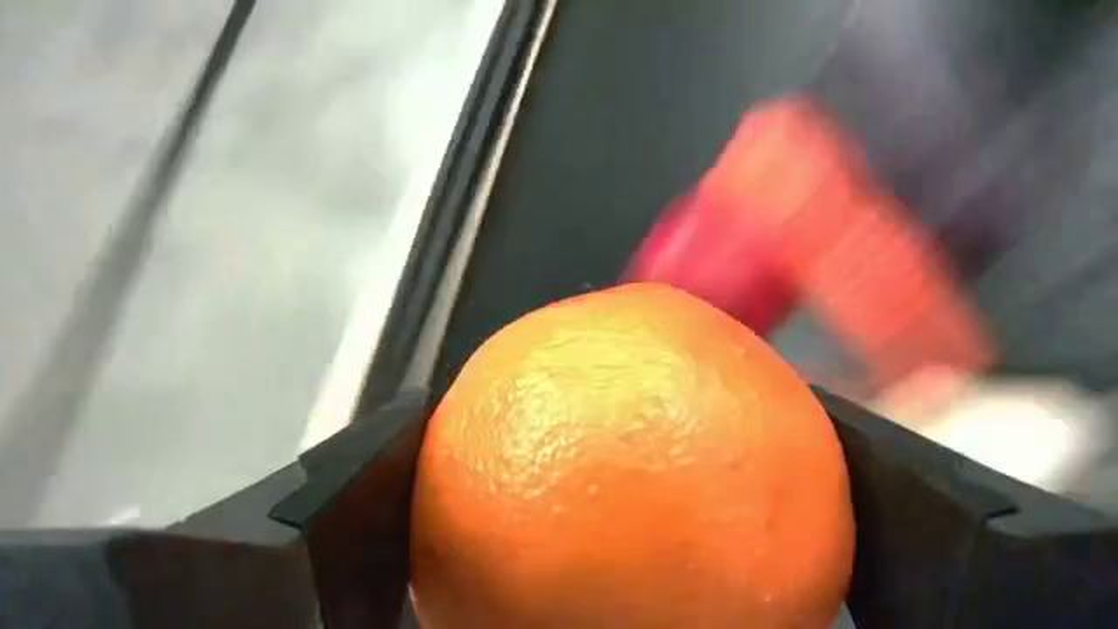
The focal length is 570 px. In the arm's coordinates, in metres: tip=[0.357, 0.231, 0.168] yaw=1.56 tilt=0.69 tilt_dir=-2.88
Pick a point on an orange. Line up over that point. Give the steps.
Orange: at (633, 458)
Where the gripper would land: (615, 418)
Gap right in the image ≈ 0.007 m
Gap up in the image ≈ -0.011 m
Image right, in the arm's axes = (cos(yaw), sin(yaw)) = (cos(1.56), sin(1.56)) = (0.011, 1.000)
Image up, in the arm's axes = (-sin(yaw), cos(yaw)) = (-1.000, 0.011)
Move = gap right × image right + gap up × image up = 0.007 × (0.011, 1.000) + (-0.011) × (-1.000, 0.011) = (0.011, 0.007) m
Target = tip + move = (0.357, 0.231) + (0.011, 0.007) = (0.368, 0.238) m
Distance to move = √(0.011² + 0.007²) = 0.013 m
Already lined up (within 0.02 m)? 0.013 < 0.02, so yes
